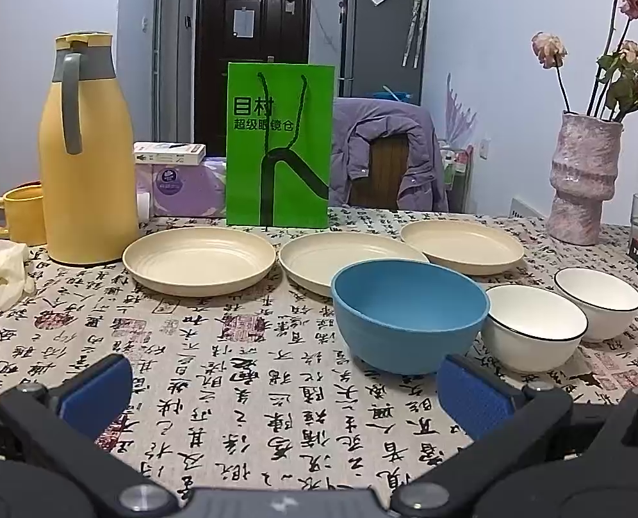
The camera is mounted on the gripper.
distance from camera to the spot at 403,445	0.35m
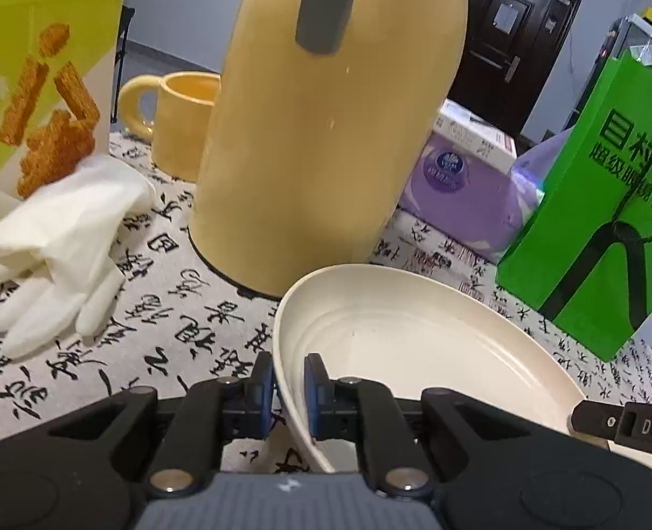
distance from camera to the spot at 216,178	0.24m
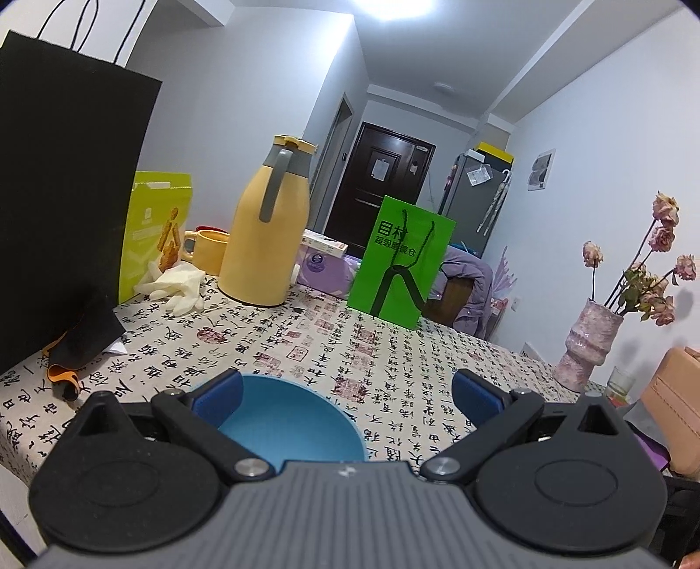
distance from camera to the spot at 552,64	1.75m
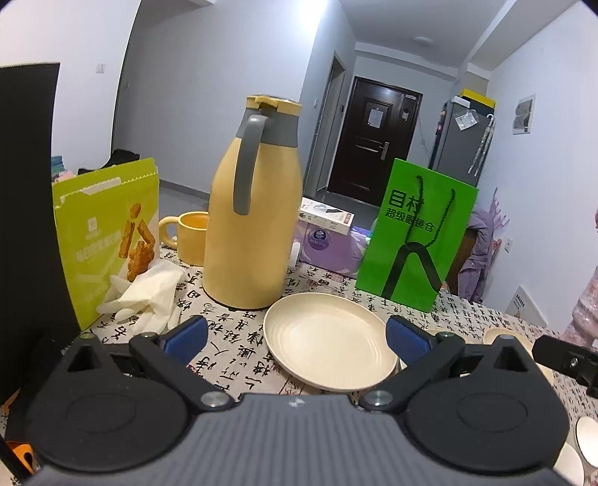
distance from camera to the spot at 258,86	2.55m
